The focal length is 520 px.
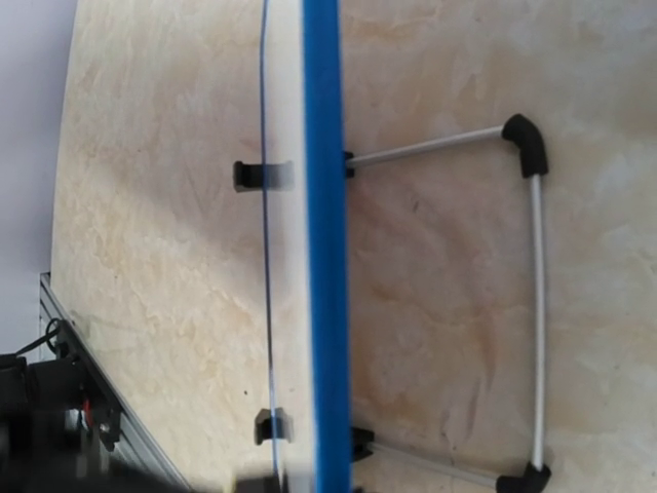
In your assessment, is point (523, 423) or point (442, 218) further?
point (442, 218)

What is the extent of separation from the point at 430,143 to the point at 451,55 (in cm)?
4.0

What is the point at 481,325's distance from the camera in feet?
0.721

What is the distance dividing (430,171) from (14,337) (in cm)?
76.1

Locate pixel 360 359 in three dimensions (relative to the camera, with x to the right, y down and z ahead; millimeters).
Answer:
(20, 60, 273)

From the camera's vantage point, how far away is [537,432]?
20.2cm

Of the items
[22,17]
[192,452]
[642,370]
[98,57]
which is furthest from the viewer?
[22,17]

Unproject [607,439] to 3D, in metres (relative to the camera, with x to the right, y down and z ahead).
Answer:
(0.110, 0.074, 0.181)

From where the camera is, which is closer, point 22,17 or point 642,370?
point 642,370

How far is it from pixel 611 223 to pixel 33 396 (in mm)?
578

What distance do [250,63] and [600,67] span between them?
8.60 inches

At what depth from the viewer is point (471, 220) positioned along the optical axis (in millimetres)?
221

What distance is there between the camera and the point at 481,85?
0.213 metres

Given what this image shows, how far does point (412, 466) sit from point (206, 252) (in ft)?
0.690

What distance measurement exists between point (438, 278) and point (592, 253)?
7.2cm

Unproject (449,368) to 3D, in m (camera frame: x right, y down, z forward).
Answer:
(0.058, 0.056, 0.233)

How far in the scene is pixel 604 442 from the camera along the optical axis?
0.596ft

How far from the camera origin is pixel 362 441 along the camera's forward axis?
0.266 meters

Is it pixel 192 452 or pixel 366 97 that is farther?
pixel 192 452

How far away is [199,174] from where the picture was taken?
1.242 ft

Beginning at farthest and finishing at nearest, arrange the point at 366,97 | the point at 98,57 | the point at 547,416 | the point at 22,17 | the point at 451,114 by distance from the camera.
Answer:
the point at 22,17, the point at 98,57, the point at 366,97, the point at 451,114, the point at 547,416

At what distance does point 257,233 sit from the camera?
331 mm

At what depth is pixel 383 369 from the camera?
0.857 feet
